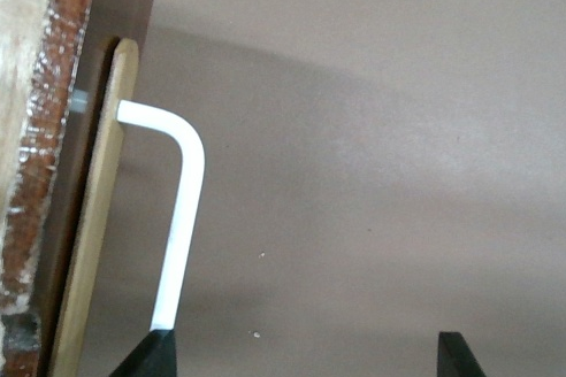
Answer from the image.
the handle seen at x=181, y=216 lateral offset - 4 cm to the left.
